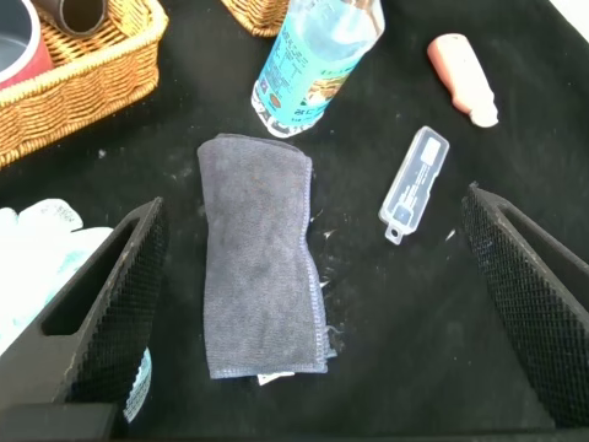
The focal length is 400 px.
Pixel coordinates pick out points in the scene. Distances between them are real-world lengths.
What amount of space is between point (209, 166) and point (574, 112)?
526 millimetres

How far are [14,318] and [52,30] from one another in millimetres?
254

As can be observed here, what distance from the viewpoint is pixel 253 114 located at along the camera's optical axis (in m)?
0.36

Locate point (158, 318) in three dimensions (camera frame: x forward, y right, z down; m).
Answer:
(0.274, -0.095, 0.068)

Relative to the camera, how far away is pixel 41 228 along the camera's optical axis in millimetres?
196

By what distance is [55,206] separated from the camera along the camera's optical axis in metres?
0.21

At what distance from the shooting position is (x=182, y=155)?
0.33m

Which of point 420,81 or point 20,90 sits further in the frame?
point 420,81

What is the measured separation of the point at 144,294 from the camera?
0.334 ft

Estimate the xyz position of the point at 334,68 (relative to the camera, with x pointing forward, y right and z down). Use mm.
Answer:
(293, 29, -113)

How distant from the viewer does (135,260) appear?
3.79 inches

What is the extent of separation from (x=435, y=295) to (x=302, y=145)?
7.18 inches

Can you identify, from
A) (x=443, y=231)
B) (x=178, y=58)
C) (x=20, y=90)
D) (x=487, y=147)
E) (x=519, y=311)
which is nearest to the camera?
(x=519, y=311)

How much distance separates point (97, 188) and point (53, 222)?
0.10m

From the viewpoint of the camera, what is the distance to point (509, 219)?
0.10 m

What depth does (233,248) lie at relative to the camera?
0.926 ft

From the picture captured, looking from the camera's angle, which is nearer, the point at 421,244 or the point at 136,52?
the point at 136,52

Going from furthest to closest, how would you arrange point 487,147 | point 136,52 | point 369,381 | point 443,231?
1. point 487,147
2. point 443,231
3. point 369,381
4. point 136,52

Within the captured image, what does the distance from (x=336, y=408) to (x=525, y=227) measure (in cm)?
24.0

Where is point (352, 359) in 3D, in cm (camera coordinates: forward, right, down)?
(31.1, 4.5, 10.8)

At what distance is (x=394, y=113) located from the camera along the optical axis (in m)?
0.43

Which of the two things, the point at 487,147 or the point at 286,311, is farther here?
the point at 487,147

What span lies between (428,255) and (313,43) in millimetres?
216
